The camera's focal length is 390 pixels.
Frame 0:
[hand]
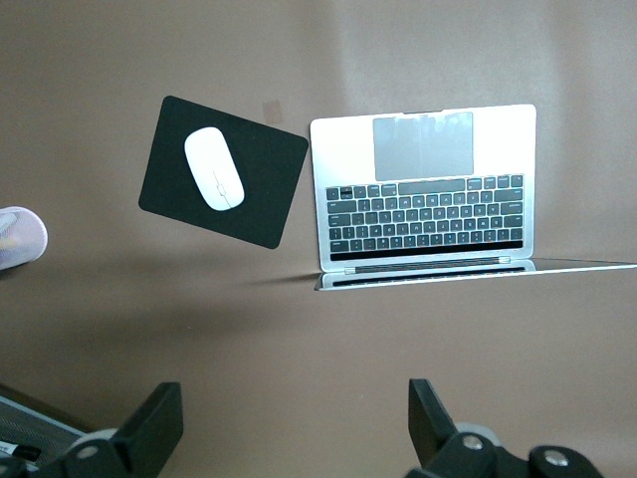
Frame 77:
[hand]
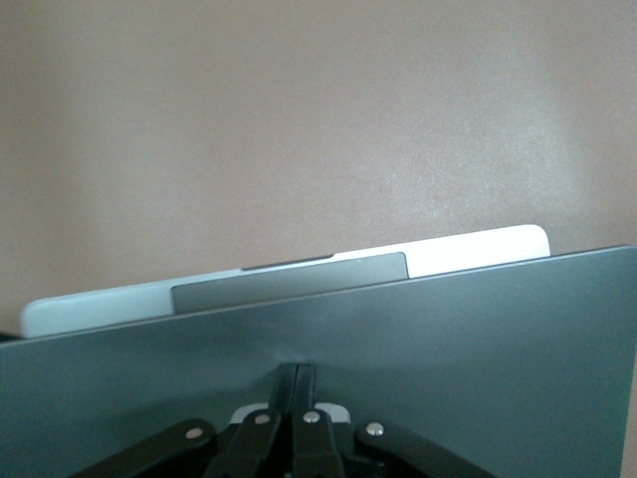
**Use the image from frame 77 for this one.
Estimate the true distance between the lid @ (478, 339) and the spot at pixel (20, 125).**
274 mm

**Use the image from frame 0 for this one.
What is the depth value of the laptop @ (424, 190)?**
530 mm

